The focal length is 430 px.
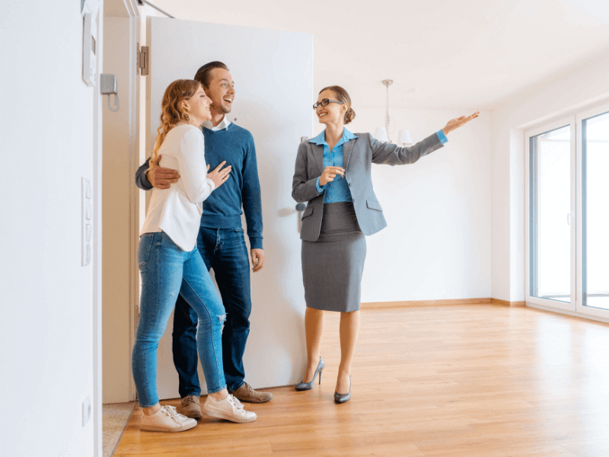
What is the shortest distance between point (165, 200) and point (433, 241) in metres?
4.39

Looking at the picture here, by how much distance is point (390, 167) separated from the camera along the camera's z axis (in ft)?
17.6

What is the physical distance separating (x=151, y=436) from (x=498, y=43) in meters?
3.86

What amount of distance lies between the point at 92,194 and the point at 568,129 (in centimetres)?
502

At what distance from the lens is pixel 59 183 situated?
2.70 feet

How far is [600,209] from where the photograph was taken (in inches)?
168

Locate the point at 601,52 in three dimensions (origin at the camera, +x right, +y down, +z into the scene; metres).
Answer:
(2.67, -1.58, 3.91)

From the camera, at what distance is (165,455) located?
146cm

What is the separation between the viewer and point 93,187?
1.05m

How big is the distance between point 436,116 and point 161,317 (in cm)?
483

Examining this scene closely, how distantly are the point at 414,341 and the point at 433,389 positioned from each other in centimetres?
113

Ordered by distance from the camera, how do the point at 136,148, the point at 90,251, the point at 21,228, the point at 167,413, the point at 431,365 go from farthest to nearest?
the point at 431,365 → the point at 136,148 → the point at 167,413 → the point at 90,251 → the point at 21,228

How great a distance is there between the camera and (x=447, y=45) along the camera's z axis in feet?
12.3

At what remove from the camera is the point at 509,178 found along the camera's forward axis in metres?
5.22

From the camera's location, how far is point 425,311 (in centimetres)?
479

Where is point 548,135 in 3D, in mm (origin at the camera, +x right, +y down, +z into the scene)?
(2791, -1067, 4965)

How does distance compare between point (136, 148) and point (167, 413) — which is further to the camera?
point (136, 148)

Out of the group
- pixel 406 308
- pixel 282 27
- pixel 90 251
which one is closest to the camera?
pixel 90 251

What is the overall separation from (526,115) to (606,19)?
1683mm

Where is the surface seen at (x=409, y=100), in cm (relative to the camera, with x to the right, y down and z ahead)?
(123, -151, 511)

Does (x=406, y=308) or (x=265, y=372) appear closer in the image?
(x=265, y=372)

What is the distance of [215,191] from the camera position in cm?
189
